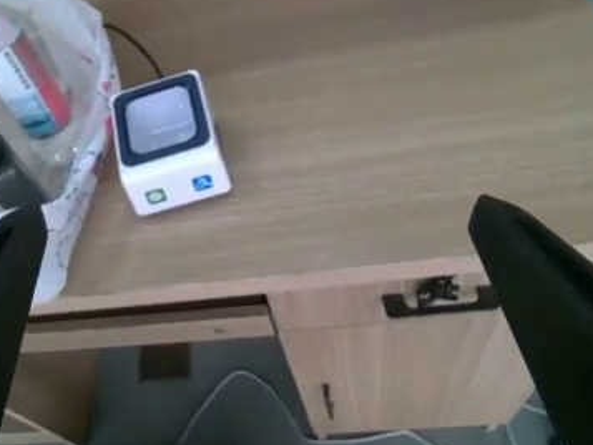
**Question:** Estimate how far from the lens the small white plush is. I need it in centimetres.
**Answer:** no small white plush in view

**Question:** camera to the spot at (x=431, y=58) distance pls
I need it in centimetres.
**Answer:** approx. 60.4 centimetres

